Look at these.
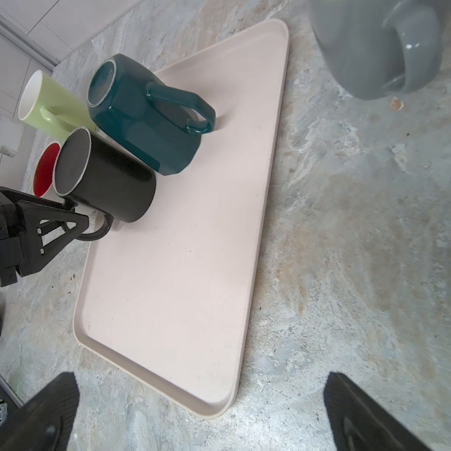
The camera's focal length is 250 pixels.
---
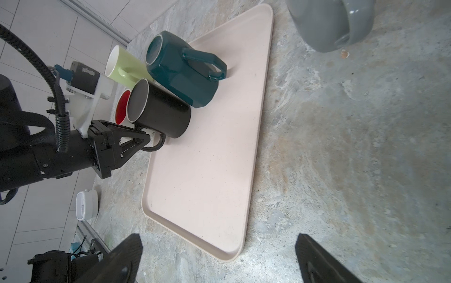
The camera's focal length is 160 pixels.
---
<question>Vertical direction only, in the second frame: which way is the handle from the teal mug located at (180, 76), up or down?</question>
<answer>down</answer>
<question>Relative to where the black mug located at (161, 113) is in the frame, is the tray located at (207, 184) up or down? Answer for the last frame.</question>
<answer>down</answer>
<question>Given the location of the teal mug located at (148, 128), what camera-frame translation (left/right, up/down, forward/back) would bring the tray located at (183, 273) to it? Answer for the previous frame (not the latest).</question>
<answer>3.6 cm to the left / 14.5 cm up / 2.2 cm back</answer>
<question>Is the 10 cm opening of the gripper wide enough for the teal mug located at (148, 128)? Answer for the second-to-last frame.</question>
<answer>yep</answer>
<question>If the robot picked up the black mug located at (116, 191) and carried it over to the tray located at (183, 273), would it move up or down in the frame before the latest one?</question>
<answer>down</answer>
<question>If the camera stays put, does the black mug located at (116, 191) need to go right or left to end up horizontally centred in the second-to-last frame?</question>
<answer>right</answer>
